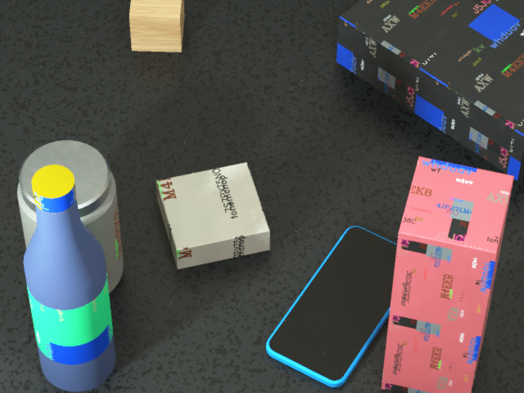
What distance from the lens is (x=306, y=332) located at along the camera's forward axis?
1.44 m

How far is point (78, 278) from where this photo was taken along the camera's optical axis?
129.8cm

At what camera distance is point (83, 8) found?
1.67 metres

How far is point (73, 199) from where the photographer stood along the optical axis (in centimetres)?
125.2

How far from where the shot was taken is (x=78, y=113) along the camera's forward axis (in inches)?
62.47

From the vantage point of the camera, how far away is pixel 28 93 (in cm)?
160.0

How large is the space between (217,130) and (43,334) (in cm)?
30.0

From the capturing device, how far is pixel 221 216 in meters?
1.48

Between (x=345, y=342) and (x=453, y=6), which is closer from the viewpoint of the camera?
(x=345, y=342)

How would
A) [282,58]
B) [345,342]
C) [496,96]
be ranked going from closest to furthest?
[345,342] → [496,96] → [282,58]

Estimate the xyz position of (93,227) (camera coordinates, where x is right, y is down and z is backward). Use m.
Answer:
(-0.130, 0.024, -1.381)

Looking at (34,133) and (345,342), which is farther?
(34,133)

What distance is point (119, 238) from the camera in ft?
4.73

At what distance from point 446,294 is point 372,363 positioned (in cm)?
15.8

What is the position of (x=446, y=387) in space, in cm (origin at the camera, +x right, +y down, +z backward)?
(14.4, 14.9, -138.7)

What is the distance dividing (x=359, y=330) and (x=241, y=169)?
7.07 inches

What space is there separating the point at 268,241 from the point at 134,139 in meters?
0.17

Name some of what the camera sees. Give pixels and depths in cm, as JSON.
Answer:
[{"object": "box", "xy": [213, 215], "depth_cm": 148.2}]
